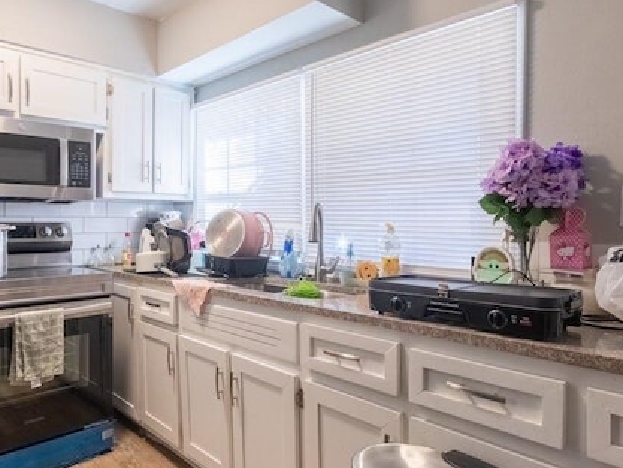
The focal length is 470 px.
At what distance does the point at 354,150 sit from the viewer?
2266mm

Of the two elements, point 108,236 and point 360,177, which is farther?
point 108,236

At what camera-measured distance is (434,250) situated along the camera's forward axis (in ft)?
6.62

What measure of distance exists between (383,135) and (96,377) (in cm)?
182

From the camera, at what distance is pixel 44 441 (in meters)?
2.07

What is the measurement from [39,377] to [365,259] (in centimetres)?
157

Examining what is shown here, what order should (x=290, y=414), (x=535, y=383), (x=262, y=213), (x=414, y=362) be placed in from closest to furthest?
(x=535, y=383)
(x=414, y=362)
(x=290, y=414)
(x=262, y=213)

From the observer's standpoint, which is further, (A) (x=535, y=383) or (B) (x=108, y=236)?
(B) (x=108, y=236)

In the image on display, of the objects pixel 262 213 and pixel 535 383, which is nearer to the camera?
pixel 535 383

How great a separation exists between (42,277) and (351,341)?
1502mm

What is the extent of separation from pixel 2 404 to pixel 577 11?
270cm

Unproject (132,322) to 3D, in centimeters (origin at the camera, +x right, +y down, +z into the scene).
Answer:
(-95, 46, 239)

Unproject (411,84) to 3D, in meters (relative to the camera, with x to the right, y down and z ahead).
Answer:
(0.42, -0.65, 2.06)

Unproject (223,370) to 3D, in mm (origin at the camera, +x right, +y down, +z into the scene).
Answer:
(-359, 544, 1875)

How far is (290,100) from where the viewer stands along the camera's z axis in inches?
99.8

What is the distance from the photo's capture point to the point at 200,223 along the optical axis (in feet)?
10.2

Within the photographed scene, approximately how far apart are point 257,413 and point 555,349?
1.07 m

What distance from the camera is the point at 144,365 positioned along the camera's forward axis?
232cm

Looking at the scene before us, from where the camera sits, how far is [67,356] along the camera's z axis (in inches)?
85.8

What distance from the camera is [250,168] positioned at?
9.10 feet

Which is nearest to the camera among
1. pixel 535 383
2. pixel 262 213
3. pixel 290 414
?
pixel 535 383

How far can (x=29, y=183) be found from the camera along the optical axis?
7.50 feet

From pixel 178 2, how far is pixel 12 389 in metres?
2.23
